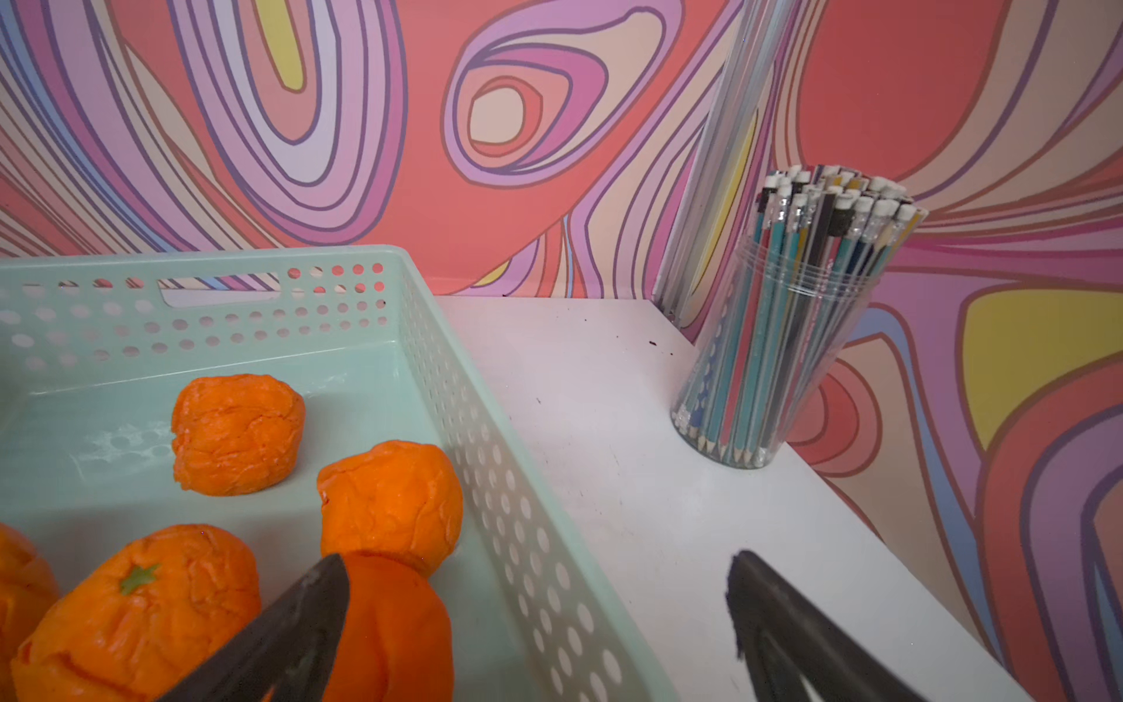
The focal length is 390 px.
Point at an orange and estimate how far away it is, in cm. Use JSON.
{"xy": [392, 495], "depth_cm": 17.7}
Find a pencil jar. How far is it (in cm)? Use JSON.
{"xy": [785, 313], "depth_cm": 23.9}
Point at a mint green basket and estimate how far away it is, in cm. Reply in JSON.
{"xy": [341, 325], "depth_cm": 33.3}
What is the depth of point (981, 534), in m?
0.246
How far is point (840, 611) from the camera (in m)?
0.220
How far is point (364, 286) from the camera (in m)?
0.329
